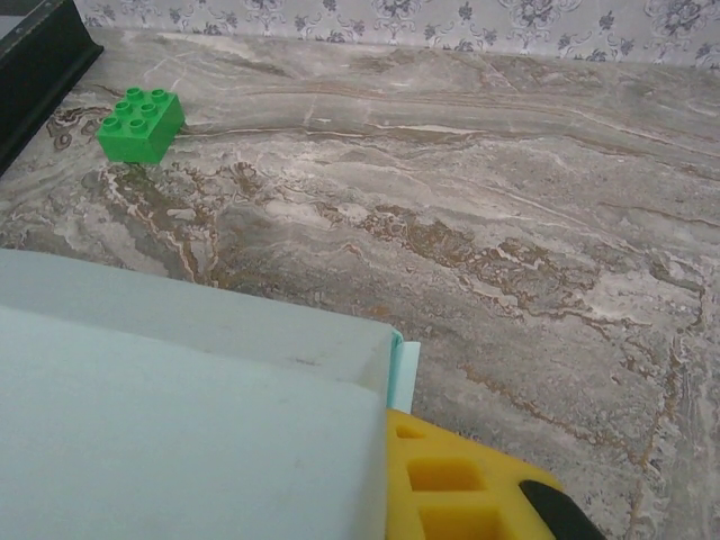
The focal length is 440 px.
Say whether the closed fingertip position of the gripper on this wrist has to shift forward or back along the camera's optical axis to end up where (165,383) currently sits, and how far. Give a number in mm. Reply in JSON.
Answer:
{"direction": "back", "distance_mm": 29}

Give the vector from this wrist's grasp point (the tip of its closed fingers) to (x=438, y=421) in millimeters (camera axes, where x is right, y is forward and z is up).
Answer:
(29, 79, -24)

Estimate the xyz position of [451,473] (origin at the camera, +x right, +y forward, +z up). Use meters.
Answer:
(0.015, 0.072, -0.033)

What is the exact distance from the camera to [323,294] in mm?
209

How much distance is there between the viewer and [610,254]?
8.89 inches

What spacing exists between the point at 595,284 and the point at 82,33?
0.390 meters

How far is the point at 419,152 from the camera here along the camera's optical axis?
10.81 inches

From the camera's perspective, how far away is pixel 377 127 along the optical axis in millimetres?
290

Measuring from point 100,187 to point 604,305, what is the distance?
27.8 centimetres

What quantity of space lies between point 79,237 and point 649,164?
1.093 ft

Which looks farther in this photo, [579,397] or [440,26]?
[440,26]

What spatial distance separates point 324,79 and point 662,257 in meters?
0.249

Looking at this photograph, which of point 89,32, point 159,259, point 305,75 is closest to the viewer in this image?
point 159,259

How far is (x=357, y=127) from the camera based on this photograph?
11.40 inches

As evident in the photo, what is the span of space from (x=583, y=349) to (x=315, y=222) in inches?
5.67

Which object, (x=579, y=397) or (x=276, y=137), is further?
(x=276, y=137)

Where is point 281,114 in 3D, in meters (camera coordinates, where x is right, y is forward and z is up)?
(-0.054, 0.298, 0.106)

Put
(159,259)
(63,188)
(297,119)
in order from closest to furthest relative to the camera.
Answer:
1. (159,259)
2. (63,188)
3. (297,119)

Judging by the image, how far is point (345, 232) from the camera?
23.3 centimetres

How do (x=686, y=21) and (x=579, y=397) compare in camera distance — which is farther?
(x=686, y=21)

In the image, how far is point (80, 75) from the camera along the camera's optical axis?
0.323 metres

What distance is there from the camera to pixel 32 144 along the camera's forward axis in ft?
0.903

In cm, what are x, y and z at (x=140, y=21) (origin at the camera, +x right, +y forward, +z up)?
(-20.2, 39.7, 22.7)

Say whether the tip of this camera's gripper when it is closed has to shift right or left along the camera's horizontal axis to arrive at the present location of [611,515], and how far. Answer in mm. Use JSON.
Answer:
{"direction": "right", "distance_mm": 87}

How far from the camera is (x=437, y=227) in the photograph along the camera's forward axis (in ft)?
0.773

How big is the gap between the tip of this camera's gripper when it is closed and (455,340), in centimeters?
10.9
